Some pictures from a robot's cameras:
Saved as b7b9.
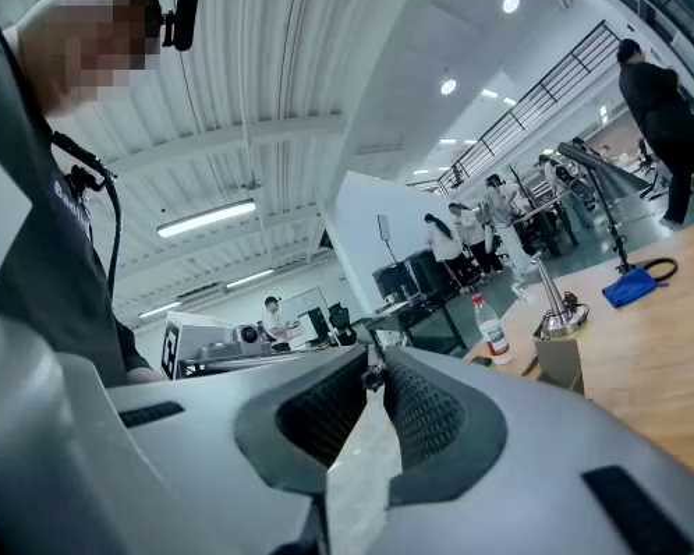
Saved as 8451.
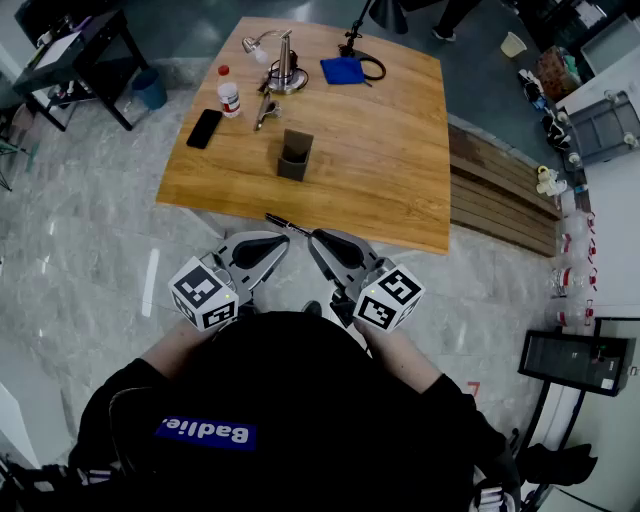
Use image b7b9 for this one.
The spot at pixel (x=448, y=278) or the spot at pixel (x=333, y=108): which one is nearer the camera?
the spot at pixel (x=333, y=108)
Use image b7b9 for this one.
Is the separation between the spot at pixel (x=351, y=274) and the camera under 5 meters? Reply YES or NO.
YES
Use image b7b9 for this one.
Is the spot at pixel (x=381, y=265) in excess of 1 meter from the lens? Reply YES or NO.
YES
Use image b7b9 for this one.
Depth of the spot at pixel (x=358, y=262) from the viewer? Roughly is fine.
about 3.4 meters
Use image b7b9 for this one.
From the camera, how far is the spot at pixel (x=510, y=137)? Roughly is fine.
about 3.6 meters
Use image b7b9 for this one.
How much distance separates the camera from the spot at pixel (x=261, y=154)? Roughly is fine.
about 2.0 meters
